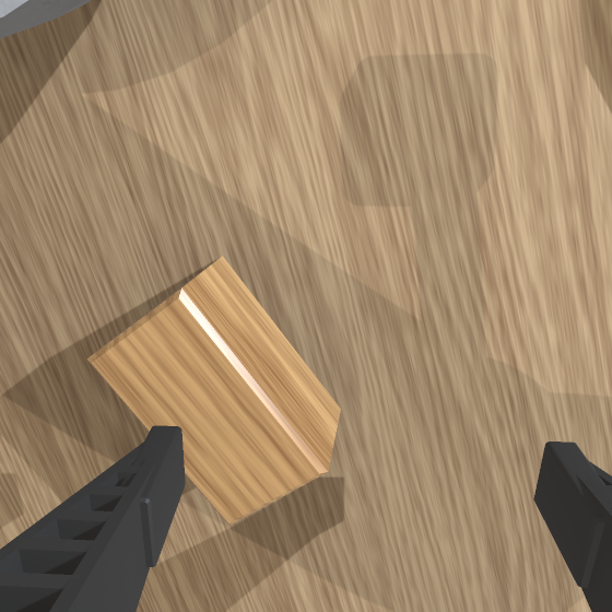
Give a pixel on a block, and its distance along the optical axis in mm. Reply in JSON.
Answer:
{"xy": [225, 392], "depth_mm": 126}

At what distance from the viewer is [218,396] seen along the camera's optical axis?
0.414ft

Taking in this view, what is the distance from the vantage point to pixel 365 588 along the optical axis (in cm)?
17.8

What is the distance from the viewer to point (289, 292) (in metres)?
0.150

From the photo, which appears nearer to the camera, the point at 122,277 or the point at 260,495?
the point at 260,495

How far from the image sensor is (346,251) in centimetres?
14.4

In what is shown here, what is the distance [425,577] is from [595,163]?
129 mm

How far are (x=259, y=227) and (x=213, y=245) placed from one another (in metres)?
0.014

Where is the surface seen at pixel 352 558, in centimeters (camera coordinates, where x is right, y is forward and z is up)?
(1.5, 17.5, -8.0)

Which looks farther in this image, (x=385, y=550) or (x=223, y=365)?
(x=385, y=550)

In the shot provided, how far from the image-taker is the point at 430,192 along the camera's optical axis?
136 mm

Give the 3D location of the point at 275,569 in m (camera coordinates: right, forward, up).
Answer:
(-0.010, 0.182, -0.086)

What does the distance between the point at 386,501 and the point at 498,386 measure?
0.161ft

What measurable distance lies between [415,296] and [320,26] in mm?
69

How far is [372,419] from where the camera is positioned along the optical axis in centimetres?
15.8

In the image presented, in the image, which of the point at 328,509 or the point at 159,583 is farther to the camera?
the point at 159,583

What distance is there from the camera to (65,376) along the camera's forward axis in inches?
6.71

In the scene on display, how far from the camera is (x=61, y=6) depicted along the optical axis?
84 mm
